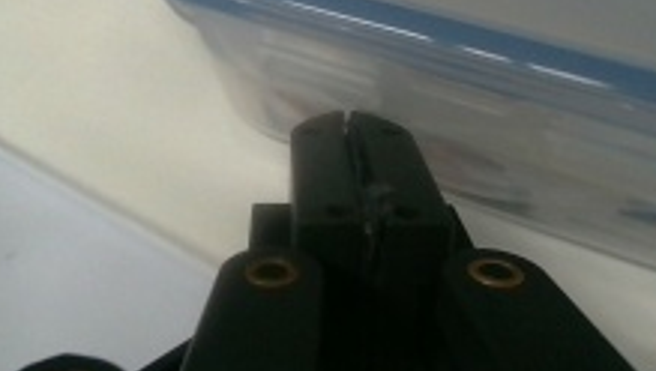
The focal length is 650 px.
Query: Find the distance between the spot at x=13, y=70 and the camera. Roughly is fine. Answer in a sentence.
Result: Its depth is about 6 inches.
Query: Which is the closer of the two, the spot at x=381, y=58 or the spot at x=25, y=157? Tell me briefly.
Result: The spot at x=381, y=58.
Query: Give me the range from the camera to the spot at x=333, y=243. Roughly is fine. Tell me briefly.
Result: 3 inches from the camera.
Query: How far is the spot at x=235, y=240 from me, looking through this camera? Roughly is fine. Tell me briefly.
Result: About 5 inches.
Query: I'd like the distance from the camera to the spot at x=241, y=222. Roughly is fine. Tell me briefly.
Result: Depth: 5 inches.
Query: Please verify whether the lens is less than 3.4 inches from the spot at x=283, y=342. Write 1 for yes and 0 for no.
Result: 1
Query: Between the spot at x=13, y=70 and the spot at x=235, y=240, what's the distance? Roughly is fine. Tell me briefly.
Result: Best guess: 3 inches.
